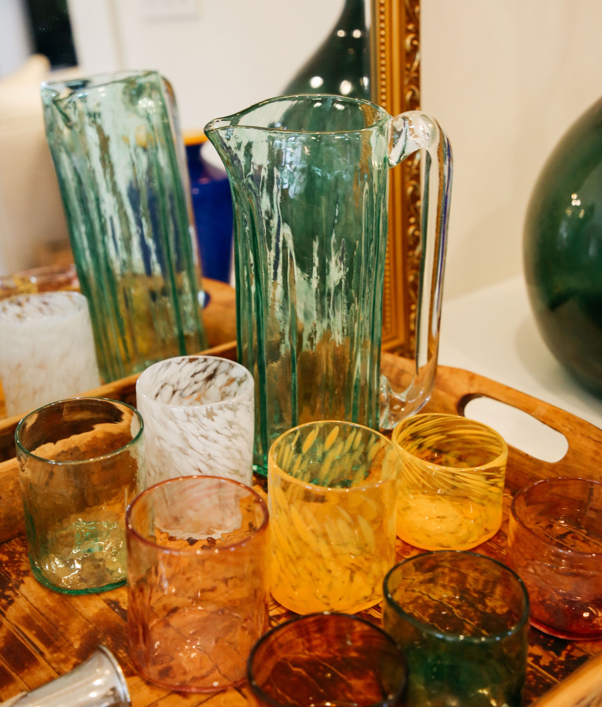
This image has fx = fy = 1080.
Distance of the amber glass tumbler at [196, 582] from the lens? [centimeters] No need to be exact. ~65 cm
Distance of the yellow swirl glass tumbler at [331, 516] from the lens? [centimeters] No need to be exact. ~69 cm
Distance of the green glass pitcher at [326, 256] from the lens? [centimeters] No need to be exact. ~76 cm
Distance of the spot at [441, 177] from the lens? [centimeters] No need to be exact. ~80 cm
Distance of the white mottled glass tumbler at [196, 418] from the lens? [centimeters] No need to be exact. ~74 cm
